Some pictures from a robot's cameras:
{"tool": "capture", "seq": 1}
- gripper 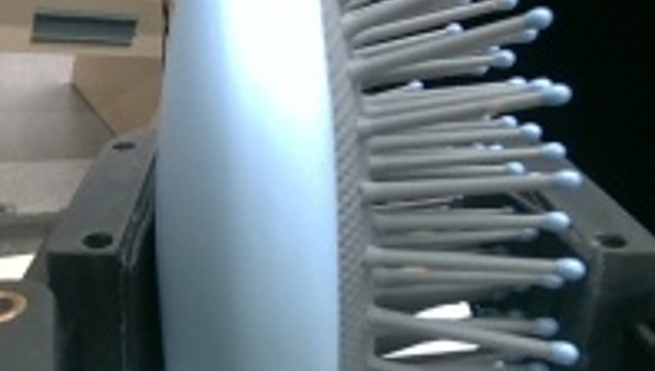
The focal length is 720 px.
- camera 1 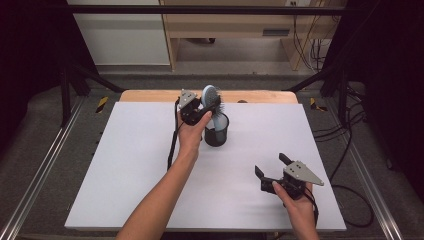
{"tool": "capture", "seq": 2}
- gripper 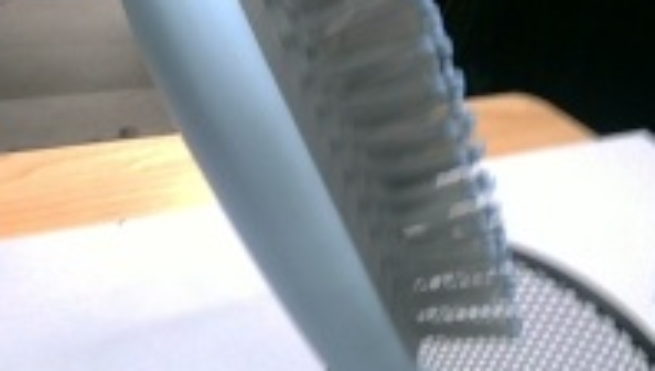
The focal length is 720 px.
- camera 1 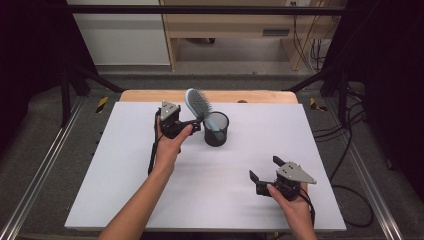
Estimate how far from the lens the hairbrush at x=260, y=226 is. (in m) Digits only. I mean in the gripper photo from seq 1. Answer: 0.071
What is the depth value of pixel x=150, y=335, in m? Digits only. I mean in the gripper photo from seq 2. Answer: 0.280
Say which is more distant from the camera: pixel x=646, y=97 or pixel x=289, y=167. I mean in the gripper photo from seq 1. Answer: pixel x=646, y=97
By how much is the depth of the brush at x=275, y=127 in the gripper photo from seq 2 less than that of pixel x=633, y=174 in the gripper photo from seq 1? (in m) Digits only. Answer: 1.140
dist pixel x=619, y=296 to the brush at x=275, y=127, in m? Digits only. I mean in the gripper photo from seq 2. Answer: 0.334
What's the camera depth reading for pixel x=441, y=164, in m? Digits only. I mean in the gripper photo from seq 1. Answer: 0.092
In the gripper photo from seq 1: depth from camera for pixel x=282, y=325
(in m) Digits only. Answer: 0.071
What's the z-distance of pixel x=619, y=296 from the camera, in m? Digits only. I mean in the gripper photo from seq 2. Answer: 0.380
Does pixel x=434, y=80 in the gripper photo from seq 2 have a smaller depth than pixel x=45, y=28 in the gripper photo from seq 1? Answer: Yep
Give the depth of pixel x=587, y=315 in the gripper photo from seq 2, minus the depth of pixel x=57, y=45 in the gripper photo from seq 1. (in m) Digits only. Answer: -1.120
